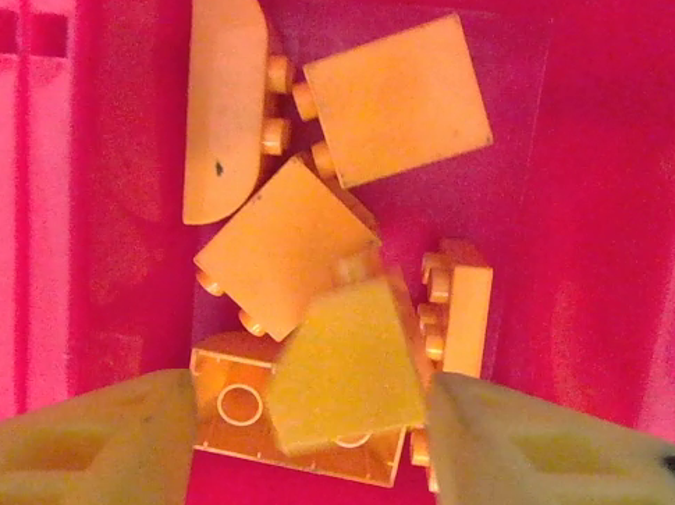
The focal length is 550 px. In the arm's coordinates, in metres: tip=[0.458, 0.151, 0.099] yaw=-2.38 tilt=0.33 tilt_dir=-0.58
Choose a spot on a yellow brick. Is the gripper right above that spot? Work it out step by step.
Yellow brick: at (340, 373)
Where the gripper would land: (318, 367)
Offset right in the image: about 0.004 m
Offset up in the image: about -0.001 m
Image right, in the arm's axes = (cos(yaw), sin(yaw)) = (cos(-2.38), sin(-2.38)) = (-0.724, -0.690)
Image up, in the arm's axes = (-sin(yaw), cos(yaw)) = (0.690, -0.724)
Move = offset right * image right + offset up * image up = 0.004 * (-0.724, -0.690) + (-0.001) * (0.690, -0.724) = (-0.004, -0.002) m
New position = tip + move = (0.458, 0.151) + (-0.004, -0.002) = (0.454, 0.149) m
Distance to move = sqrt((-0.004)^2 + (-0.002)^2) = 0.004 m
Lined up (within 0.02 m)? 0.004 < 0.02, so yes
